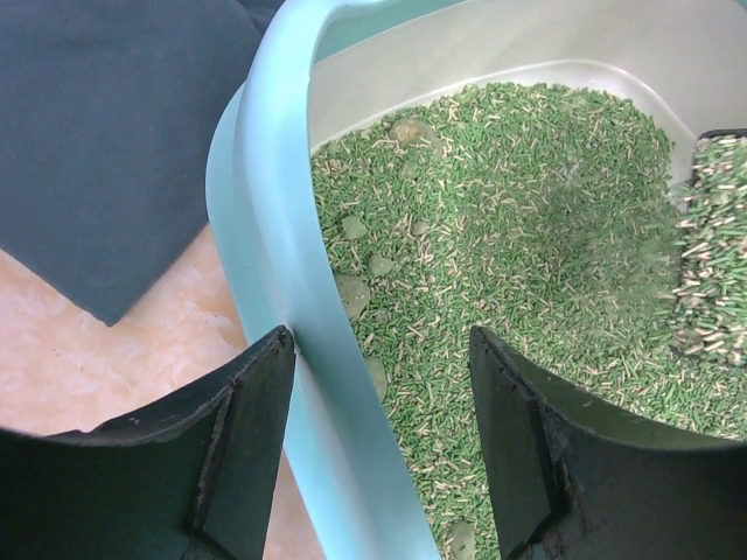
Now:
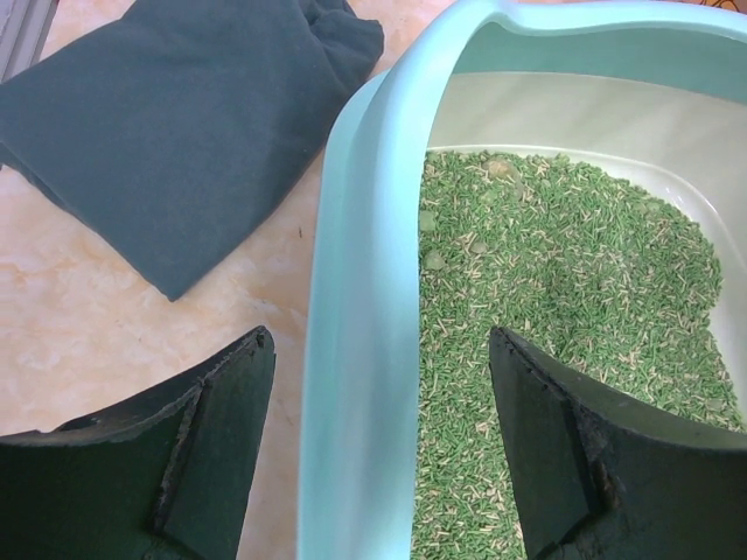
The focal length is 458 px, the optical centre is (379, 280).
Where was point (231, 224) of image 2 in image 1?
[167, 233]
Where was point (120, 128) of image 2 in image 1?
[25, 131]
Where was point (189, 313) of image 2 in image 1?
[133, 334]
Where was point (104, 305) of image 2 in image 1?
[37, 333]
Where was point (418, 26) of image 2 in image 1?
out of view
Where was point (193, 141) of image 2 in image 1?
[111, 142]
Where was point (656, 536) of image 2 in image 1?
on the gripper
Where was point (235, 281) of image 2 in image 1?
[180, 295]
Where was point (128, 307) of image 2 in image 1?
[65, 333]
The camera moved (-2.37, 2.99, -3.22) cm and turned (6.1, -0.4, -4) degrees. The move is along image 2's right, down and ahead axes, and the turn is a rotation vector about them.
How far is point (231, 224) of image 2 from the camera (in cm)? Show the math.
Same point in image 1: (167, 233)
Lens distortion: small
Corrected for the turn = (167, 233) rotated by (-6.1, 0.4, 4) degrees = (174, 268)
Shift in x = 174 − 231 = -57 px
Pixels from centre = 174 − 379 = -205 px
Depth = (focal length × move right − pixels from centre × move ahead) ÷ shift = (458 × (-2.37) − (-205) × (-3.22)) ÷ (-57) = (-1085.46 − 660.1) ÷ (-57) = -1745.56 ÷ (-57) = 30.6 cm
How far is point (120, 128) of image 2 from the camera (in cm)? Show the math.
Same point in image 1: (25, 131)
Lens distortion: small
Corrected for the turn = (25, 131) rotated by (-6.1, 0.4, 4) degrees = (50, 161)
Shift in x = 50 − 120 = -70 px
Pixels from centre = 50 − 379 = -329 px
Depth = (focal length × move right − pixels from centre × move ahead) ÷ shift = (458 × (-2.37) − (-329) × (-3.22)) ÷ (-70) = (-1085.46 − 1059.38) ÷ (-70) = -2144.84 ÷ (-70) = 30.6 cm
